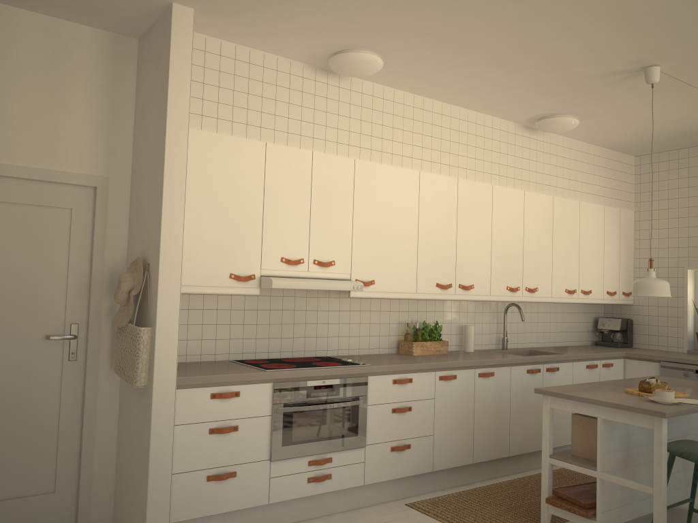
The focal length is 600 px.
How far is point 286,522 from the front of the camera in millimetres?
3615

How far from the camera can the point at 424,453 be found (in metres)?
4.19

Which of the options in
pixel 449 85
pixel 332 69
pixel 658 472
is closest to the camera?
pixel 658 472

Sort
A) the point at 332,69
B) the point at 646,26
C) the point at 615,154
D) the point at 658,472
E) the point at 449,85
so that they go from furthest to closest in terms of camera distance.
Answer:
the point at 615,154
the point at 449,85
the point at 332,69
the point at 646,26
the point at 658,472

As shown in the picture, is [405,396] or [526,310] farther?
[526,310]

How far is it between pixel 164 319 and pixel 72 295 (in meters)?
0.72

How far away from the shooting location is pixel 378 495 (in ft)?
13.2

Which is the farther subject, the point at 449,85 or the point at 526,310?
the point at 526,310

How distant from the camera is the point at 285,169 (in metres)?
3.86

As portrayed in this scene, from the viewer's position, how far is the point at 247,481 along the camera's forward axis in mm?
3417

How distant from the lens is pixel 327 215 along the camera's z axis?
4.04 meters

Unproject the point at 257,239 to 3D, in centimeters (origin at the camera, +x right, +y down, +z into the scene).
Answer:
(-57, -11, 374)

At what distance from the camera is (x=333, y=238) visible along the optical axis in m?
4.06

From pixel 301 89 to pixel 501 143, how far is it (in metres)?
1.95

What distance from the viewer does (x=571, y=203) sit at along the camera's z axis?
5.60 meters

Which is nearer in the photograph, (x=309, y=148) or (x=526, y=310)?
(x=309, y=148)

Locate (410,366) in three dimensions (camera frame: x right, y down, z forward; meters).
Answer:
(0.41, 0.74, 4.09)

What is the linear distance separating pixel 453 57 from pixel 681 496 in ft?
10.3

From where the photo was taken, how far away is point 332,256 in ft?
13.3

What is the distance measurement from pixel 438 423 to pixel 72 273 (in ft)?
8.52

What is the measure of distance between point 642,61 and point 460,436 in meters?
2.79

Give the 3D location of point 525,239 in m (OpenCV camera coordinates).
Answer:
(1.52, -0.15, 5.21)

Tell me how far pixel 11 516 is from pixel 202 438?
1.11m
